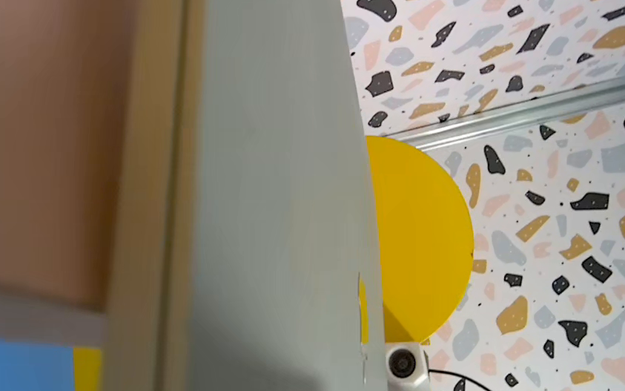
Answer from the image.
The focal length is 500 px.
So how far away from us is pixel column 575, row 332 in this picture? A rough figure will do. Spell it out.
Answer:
Seven hundred thirty-three millimetres.
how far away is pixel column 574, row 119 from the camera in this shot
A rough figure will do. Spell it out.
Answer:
Seven hundred ninety-six millimetres.
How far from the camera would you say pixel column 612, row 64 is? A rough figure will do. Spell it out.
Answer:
Seven hundred twenty-seven millimetres.
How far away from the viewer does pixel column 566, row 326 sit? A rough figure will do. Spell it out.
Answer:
Seven hundred thirty-six millimetres.
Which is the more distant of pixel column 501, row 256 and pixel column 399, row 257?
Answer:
Pixel column 501, row 256.
